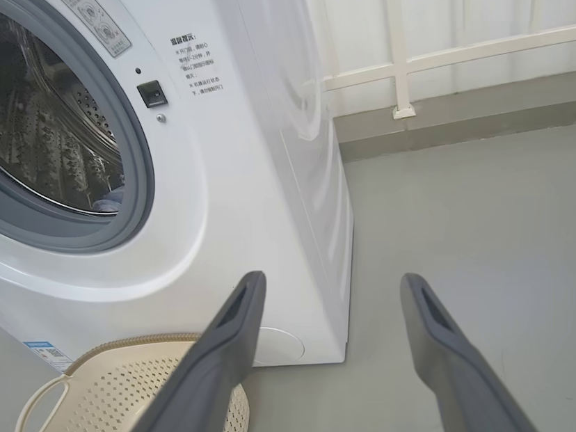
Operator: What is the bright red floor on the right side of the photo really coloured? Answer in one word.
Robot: Grey
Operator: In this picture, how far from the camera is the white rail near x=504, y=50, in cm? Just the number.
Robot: 93.6
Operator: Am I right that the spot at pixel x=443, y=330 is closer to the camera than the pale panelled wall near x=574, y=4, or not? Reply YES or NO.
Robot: YES.
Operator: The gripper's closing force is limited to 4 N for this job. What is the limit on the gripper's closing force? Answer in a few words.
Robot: 4 N
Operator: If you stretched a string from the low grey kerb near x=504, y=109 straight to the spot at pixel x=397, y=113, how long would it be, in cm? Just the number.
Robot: 30.6
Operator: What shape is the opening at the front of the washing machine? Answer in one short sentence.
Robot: The opening is round.
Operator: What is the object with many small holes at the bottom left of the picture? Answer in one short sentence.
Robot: It is a beige plastic basket.
